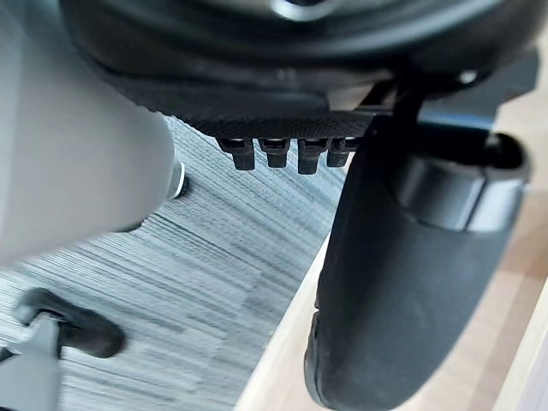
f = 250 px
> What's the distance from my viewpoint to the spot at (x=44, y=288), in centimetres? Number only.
43.5
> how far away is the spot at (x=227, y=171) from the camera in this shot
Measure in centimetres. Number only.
54.8
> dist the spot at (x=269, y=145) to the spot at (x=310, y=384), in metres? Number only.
0.091
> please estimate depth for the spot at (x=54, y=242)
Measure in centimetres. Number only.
10.4
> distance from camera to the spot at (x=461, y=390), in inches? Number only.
13.0
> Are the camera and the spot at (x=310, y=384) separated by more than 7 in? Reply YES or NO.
NO
